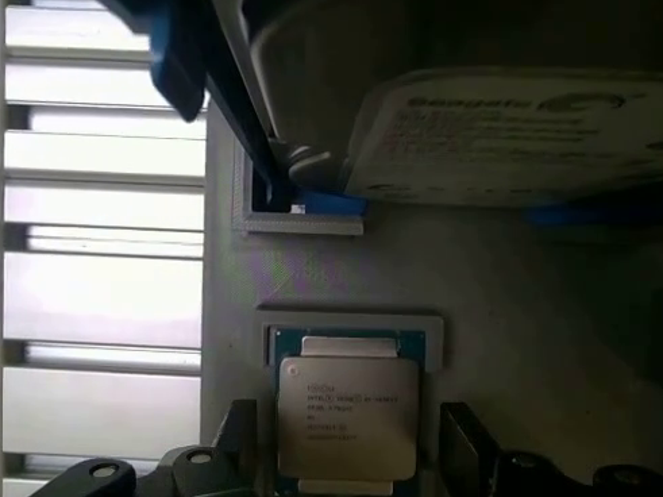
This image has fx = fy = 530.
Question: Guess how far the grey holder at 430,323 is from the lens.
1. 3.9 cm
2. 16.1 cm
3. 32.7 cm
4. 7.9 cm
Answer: 2. 16.1 cm

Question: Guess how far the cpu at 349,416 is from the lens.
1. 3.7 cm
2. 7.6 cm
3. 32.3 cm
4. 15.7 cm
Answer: 4. 15.7 cm

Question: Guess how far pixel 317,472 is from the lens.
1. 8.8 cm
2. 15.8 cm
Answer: 2. 15.8 cm

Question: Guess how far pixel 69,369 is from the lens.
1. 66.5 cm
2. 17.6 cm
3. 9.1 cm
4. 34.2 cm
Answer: 2. 17.6 cm

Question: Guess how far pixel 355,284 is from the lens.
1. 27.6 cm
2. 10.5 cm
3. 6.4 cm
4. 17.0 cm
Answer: 4. 17.0 cm

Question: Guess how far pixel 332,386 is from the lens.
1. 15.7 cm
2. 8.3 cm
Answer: 1. 15.7 cm

